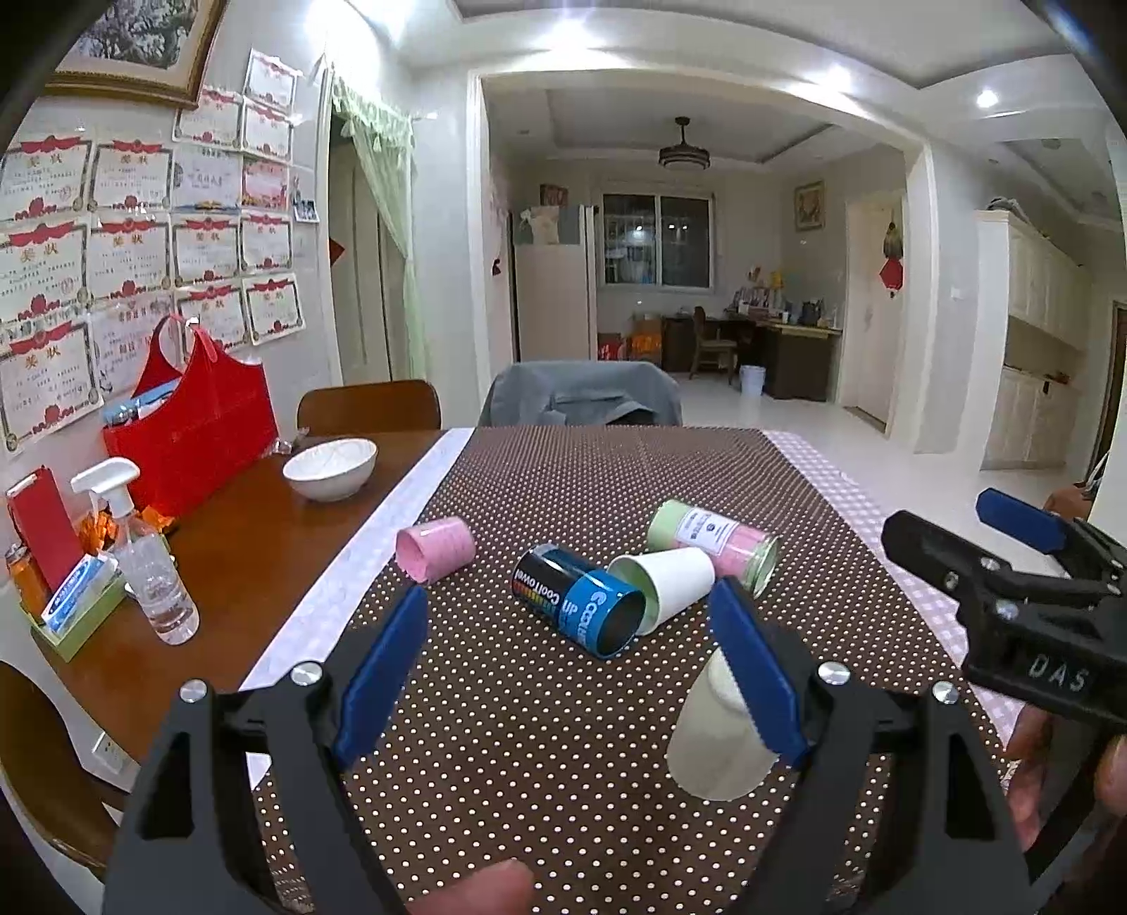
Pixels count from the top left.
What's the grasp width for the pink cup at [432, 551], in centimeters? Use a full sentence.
A gripper closing on the pink cup at [432, 551] needs an opening of about 6.0 centimeters.

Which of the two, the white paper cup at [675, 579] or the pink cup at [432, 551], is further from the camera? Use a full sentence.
Of the white paper cup at [675, 579] and the pink cup at [432, 551], the more remote from the camera is the pink cup.

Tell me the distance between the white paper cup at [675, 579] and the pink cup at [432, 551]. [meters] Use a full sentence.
From the white paper cup at [675, 579] to the pink cup at [432, 551] it is 0.240 meters.

